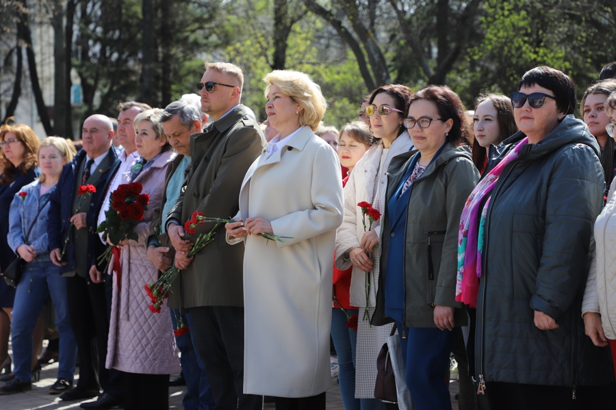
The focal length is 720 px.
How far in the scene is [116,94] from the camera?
23.4m

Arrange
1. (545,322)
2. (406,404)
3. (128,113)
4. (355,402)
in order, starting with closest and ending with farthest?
(545,322)
(406,404)
(355,402)
(128,113)

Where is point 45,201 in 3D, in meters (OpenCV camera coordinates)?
(-2.59, -0.03, 7.12)

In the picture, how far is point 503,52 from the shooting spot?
56.2 feet

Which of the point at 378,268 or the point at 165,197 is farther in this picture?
the point at 165,197

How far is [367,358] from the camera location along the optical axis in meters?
4.56

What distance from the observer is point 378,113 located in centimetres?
476

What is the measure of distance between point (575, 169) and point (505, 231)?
410mm

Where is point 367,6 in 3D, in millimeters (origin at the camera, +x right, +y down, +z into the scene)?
(1322, -4389, 15922)

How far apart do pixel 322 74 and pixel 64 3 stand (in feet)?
40.0

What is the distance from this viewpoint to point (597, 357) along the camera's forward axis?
3.20 metres

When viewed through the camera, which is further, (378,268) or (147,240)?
(147,240)

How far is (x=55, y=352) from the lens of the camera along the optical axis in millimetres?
8109

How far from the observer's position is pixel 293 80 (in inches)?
174

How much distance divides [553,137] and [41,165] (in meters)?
5.48

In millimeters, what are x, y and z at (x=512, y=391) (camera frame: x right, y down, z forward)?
(970, 886, 3412)

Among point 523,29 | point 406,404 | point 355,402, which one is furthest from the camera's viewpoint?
point 523,29

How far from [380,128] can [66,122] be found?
660 inches

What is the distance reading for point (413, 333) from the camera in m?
3.93

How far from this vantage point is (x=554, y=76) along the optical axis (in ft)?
11.2

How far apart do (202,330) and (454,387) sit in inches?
105

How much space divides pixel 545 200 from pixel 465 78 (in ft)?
58.7

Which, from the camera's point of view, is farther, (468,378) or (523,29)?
(523,29)
